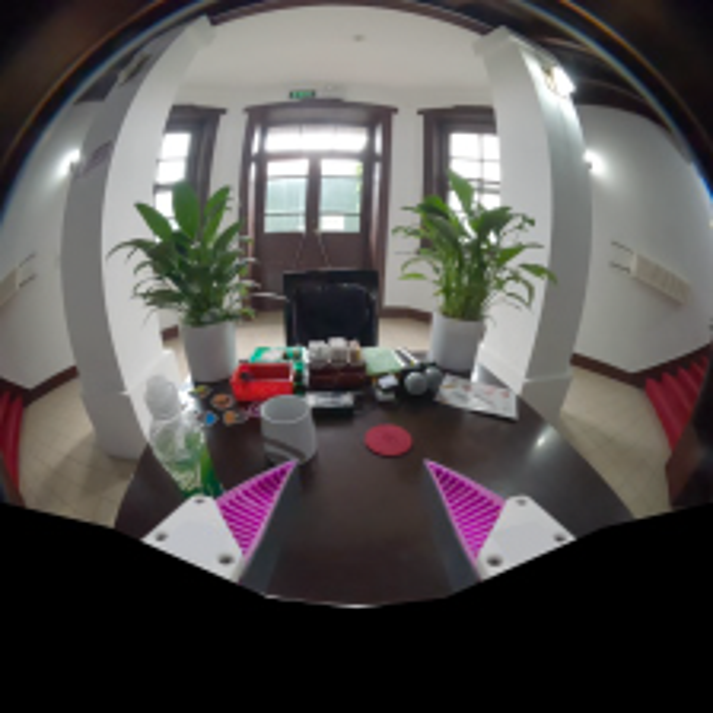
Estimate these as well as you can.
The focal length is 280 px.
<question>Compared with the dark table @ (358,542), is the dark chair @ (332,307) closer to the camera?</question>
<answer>Nope</answer>
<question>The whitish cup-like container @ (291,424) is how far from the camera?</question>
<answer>Close to 0.406 m.</answer>
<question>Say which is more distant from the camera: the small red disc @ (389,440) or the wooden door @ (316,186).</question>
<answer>I think the wooden door.</answer>
